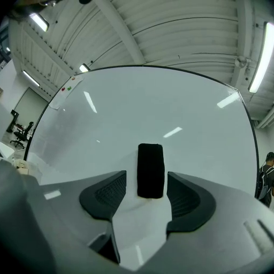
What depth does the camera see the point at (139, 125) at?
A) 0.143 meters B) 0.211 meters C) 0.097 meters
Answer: B)
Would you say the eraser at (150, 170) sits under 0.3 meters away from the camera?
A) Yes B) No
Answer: A)
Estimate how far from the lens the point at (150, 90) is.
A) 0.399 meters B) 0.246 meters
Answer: B)
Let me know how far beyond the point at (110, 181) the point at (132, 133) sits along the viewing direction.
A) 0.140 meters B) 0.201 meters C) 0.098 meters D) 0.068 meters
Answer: A)
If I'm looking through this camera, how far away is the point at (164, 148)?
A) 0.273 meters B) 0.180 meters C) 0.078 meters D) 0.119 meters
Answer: B)
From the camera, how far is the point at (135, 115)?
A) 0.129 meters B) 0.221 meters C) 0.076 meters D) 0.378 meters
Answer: B)
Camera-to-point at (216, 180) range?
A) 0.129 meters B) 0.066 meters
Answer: A)
